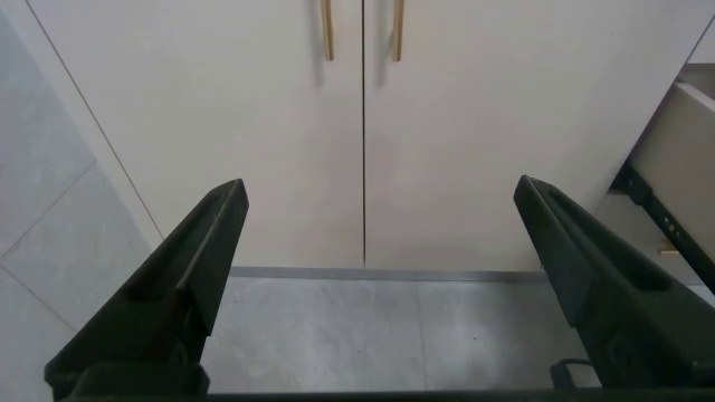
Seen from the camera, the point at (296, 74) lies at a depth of 51.3 cm.
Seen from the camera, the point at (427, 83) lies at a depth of 51.5 cm.
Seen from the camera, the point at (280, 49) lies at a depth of 49.0 cm.
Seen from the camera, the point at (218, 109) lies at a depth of 55.6 cm.
